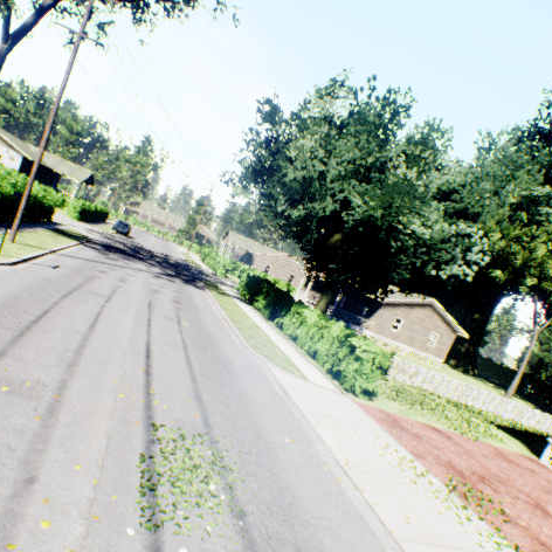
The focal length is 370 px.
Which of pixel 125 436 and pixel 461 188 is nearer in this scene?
pixel 125 436

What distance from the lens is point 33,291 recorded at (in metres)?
10.4

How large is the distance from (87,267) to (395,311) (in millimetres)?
31576

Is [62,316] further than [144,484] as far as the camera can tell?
Yes

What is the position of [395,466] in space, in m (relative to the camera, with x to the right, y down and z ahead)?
(2.84, 4.57, 8.91)

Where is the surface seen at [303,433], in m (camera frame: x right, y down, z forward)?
(0.62, 3.69, 8.56)

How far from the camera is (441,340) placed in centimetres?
4236

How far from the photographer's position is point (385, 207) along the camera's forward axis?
15226 mm

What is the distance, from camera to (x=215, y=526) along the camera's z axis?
447cm

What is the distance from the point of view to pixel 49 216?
27.7 meters

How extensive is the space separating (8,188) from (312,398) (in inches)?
748

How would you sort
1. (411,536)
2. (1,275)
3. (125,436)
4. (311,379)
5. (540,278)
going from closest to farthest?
(125,436), (411,536), (1,275), (311,379), (540,278)

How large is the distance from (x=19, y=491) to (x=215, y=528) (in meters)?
2.31

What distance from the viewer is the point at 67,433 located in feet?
16.4

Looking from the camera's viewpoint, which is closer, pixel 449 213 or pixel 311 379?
pixel 311 379

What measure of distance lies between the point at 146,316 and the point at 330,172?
1054cm

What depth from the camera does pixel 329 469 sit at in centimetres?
732

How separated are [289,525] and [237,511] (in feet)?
2.59

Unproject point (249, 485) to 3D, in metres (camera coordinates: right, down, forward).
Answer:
(-0.42, 3.30, 5.64)

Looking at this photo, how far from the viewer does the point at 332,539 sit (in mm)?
5215

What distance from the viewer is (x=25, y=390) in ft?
18.3

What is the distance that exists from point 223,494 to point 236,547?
36.9 inches

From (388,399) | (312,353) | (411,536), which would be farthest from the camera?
(312,353)
